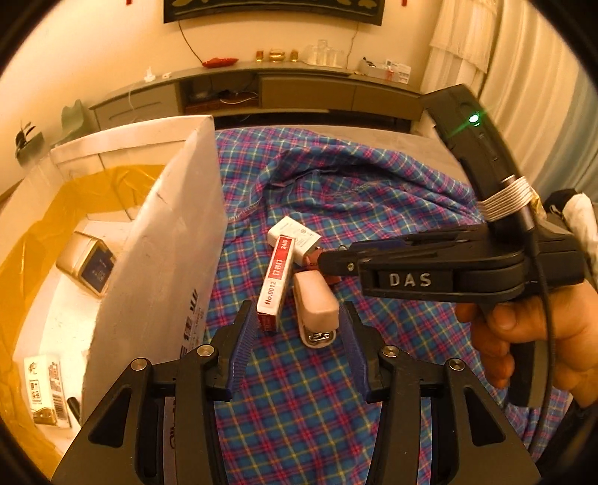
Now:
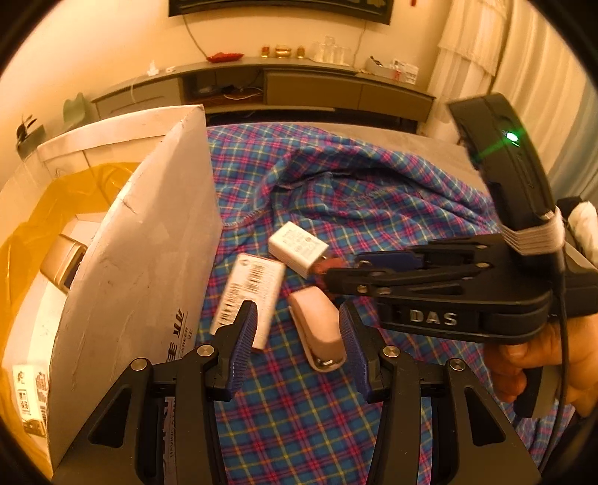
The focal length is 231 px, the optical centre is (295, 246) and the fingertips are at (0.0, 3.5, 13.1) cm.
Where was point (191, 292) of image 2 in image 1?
[204, 277]
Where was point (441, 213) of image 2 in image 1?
[423, 203]
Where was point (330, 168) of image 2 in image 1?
[317, 166]
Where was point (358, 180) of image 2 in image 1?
[344, 176]
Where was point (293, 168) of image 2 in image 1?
[283, 167]
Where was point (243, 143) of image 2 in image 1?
[239, 146]
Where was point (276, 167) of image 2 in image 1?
[268, 167]
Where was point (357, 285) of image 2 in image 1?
[346, 264]
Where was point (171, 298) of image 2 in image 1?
[189, 283]
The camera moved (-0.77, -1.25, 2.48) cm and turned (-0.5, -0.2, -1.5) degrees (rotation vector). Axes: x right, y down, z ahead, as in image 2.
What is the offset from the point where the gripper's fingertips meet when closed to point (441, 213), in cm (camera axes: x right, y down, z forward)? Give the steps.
Same point in image 1: (423, 203)
Lens distortion: too large to triangulate
Depth by eye ≈ 22.5 cm
Right of the camera ≈ 16.8 cm
Down from the camera ≈ -3.8 cm
From the fingertips = (right, down, depth) − fingertips = (16.8, -3.8, 22.5) − (0.0, 3.5, 13.1) = (16.8, -7.3, 9.4) cm
Would the fingertips close on that exact spot? no
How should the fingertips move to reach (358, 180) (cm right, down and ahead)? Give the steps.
Same point in image 1: (344, 176)
Lens distortion: too large to triangulate
Depth by eye ≈ 24.4 cm
Right of the camera ≈ 7.1 cm
Down from the camera ≈ -7.4 cm
From the fingertips = (right, down, depth) − fingertips = (7.1, -7.4, 24.4) − (0.0, 3.5, 13.1) = (7.1, -10.9, 11.3) cm
Would the fingertips close on that exact spot? no
